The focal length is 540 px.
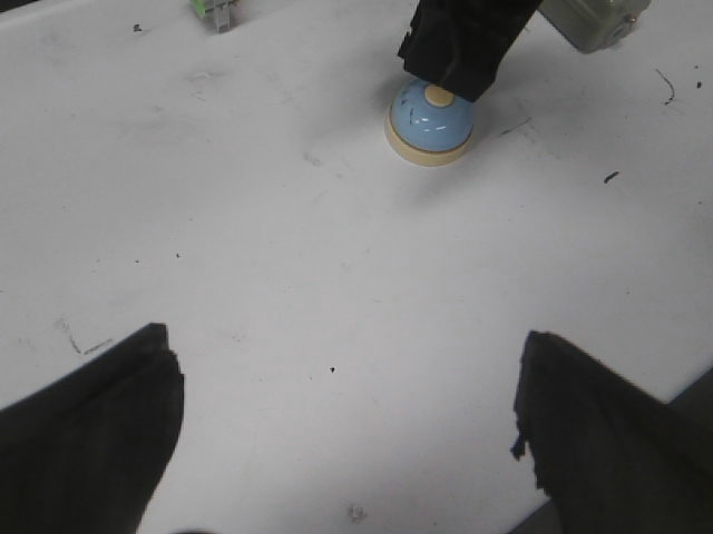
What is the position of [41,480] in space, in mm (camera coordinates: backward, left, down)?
(-68, 39, 29)

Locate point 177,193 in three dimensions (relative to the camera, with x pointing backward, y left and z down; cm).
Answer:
(-36.5, 12.0, -3.3)

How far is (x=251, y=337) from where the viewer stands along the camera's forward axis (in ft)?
1.079

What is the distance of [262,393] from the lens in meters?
0.316

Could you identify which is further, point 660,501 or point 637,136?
point 637,136

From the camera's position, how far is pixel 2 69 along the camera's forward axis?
1.294 feet

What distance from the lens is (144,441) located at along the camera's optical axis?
0.302 feet

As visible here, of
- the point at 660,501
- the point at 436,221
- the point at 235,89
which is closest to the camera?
the point at 660,501

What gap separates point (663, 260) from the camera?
14.84 inches

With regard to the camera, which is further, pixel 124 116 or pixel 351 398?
pixel 124 116

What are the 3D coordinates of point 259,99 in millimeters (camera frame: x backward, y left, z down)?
(-404, 73, -105)

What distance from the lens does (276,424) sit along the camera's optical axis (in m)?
0.309

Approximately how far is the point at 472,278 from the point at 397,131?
4.51 inches

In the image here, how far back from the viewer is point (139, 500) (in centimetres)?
9.2

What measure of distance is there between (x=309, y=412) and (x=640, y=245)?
0.825ft

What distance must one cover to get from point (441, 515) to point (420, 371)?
0.077m

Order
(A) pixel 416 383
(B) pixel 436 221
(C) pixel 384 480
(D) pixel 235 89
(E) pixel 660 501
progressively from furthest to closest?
(D) pixel 235 89, (B) pixel 436 221, (A) pixel 416 383, (C) pixel 384 480, (E) pixel 660 501

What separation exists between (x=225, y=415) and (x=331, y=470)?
66 mm

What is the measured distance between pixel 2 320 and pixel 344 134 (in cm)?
24.6

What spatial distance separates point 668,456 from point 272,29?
427 mm

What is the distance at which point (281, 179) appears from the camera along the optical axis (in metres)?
0.377

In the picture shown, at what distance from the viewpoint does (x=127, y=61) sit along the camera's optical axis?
40.7 cm
